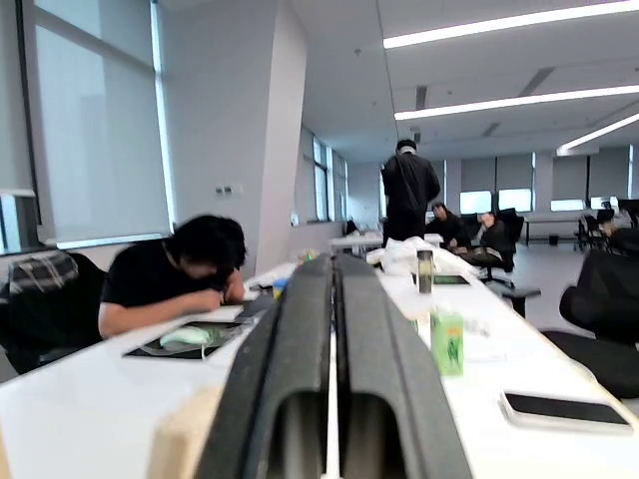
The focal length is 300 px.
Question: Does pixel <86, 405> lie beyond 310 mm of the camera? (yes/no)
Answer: yes

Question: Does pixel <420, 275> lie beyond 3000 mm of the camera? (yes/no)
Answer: no

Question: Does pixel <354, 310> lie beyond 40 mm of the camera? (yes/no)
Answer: yes

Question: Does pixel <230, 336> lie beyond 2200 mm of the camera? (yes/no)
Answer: no

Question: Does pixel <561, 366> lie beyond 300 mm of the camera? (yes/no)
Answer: yes

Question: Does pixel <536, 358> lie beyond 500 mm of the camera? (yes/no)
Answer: yes

